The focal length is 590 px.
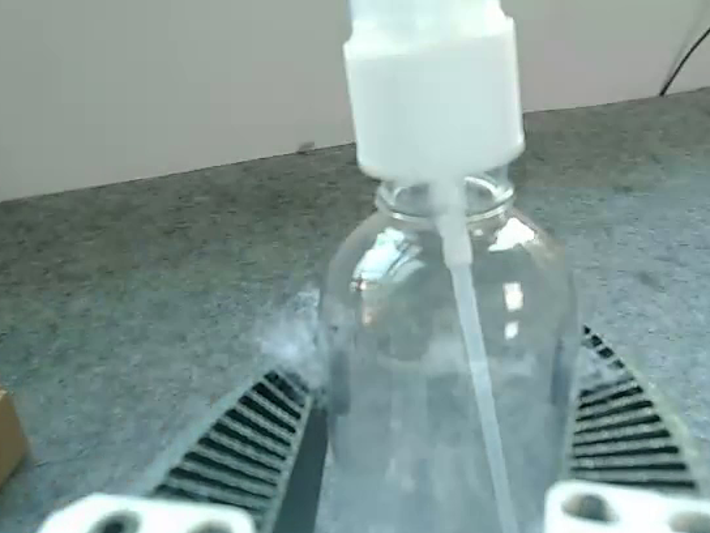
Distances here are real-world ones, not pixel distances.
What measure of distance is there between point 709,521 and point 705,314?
0.340m

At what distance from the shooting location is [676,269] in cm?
39.8

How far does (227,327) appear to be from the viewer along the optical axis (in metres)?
0.339

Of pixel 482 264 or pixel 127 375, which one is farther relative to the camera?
pixel 127 375

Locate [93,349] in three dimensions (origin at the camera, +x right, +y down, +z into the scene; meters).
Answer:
(-0.139, 0.044, 0.322)

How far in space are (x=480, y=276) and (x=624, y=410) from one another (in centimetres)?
3.2

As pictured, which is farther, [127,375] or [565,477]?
[127,375]

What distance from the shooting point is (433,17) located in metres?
0.081

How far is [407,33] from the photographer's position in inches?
3.24

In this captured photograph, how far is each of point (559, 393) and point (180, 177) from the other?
406mm

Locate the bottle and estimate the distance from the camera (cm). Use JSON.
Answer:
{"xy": [390, 328], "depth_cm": 9.7}

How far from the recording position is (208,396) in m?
0.301

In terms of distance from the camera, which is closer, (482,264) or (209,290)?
(482,264)

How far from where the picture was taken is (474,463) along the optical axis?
9.9cm

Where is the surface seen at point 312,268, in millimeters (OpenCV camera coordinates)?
(-27, 1, 381)

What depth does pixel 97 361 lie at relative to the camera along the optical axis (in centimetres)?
31.6

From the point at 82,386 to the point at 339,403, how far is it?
0.239 meters

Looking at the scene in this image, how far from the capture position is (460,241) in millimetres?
93
